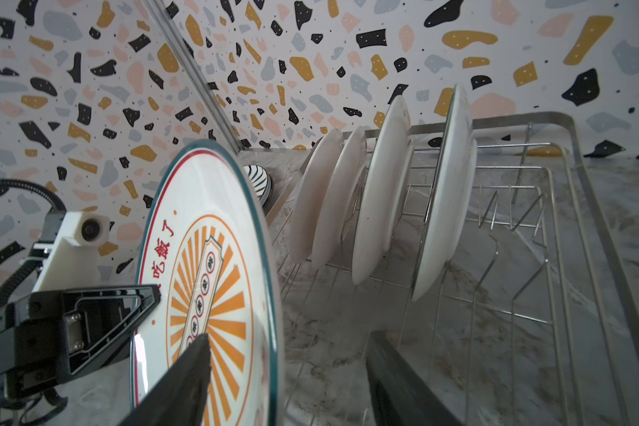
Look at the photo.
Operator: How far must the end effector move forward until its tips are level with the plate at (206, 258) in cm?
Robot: 6.4 cm
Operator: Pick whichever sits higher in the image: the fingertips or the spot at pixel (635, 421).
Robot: The fingertips
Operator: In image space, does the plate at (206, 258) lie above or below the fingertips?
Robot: Above
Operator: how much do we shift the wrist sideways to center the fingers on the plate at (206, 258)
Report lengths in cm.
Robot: Left 5.1 cm
